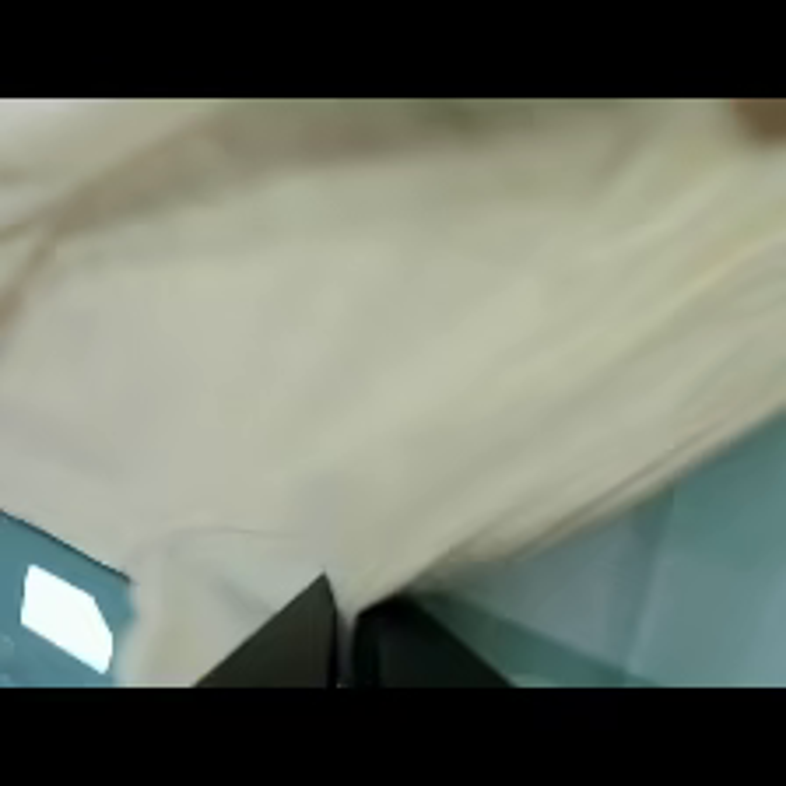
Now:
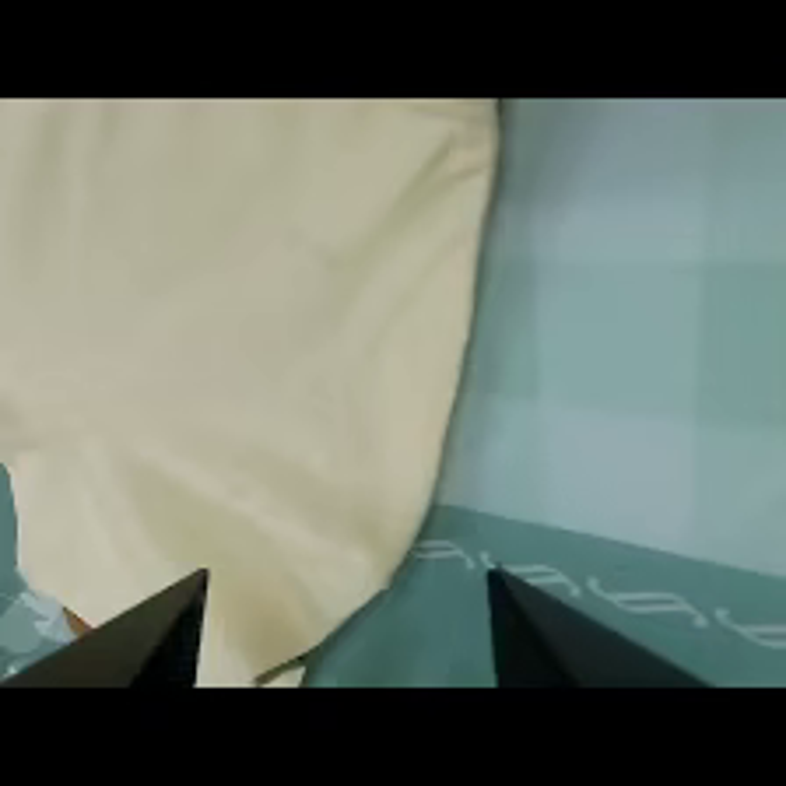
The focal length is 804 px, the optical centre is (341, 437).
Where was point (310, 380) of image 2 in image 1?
out of view
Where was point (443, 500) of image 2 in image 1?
out of view
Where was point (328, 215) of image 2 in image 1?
out of view
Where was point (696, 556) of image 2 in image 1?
out of view
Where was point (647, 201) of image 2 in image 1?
out of view
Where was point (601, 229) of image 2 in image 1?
out of view
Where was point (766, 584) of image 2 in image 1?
out of view
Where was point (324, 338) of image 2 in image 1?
out of view
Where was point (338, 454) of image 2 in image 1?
out of view
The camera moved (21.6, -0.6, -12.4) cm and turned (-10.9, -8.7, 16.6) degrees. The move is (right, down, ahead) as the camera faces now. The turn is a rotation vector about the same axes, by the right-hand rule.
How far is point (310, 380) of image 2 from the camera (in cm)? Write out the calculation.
In image 1: out of view, so can't triangulate
Depth: about 26.8 cm
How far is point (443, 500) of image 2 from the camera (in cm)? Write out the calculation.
In image 1: out of view, so can't triangulate
Depth: about 26.2 cm
